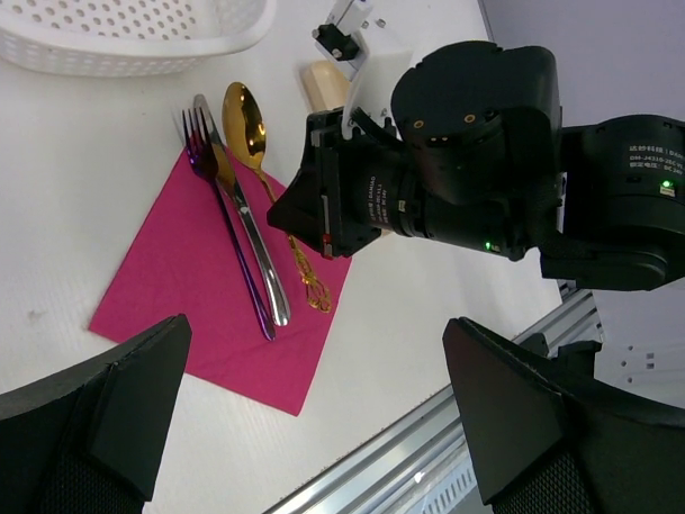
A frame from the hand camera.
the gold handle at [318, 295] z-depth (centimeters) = 42.0
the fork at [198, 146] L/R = left
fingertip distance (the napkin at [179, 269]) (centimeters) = 24.9
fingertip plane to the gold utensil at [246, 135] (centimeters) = 22.9
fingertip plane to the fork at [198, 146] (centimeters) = 25.2
